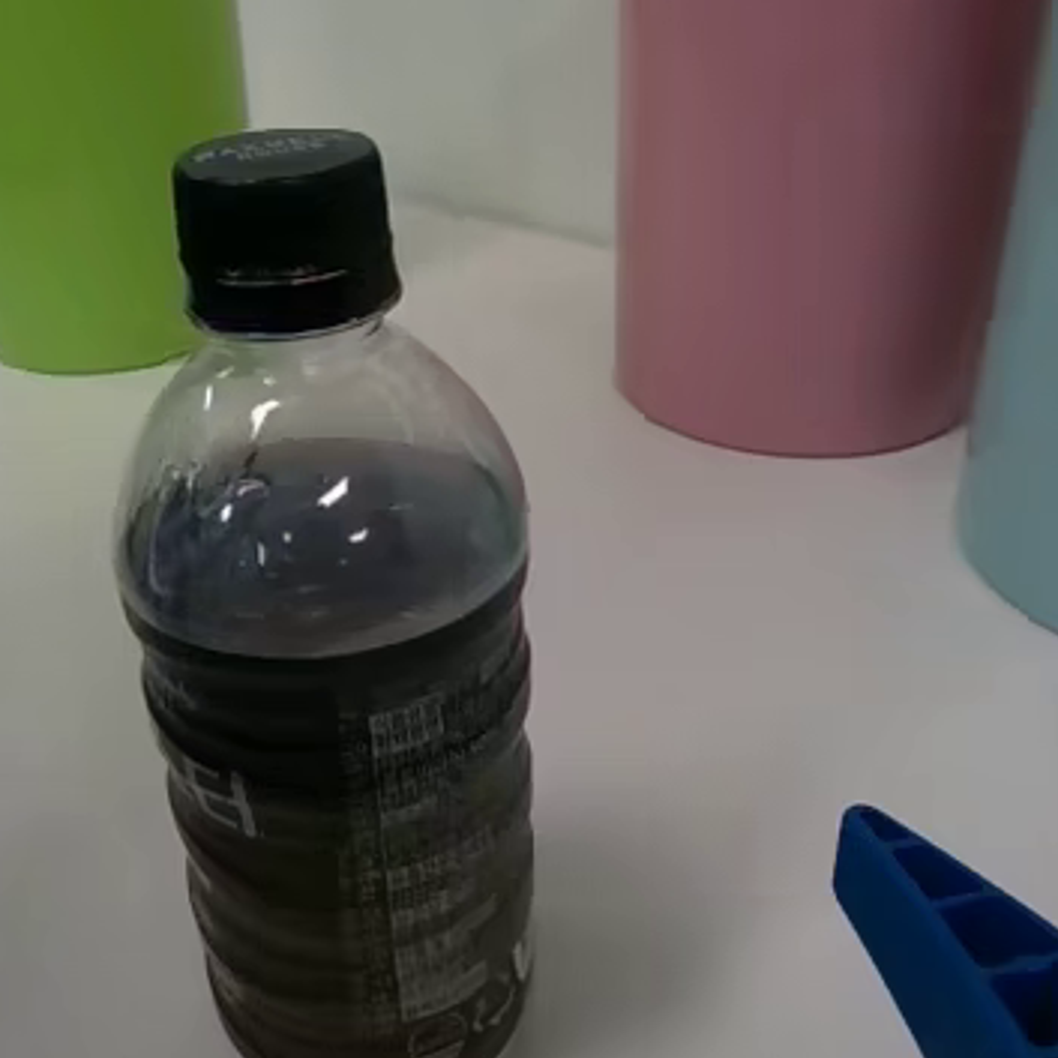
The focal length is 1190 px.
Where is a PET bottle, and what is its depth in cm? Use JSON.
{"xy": [331, 663], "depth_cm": 17.3}
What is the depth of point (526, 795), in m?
0.222
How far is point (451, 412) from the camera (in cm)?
18.2
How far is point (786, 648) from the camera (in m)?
0.355
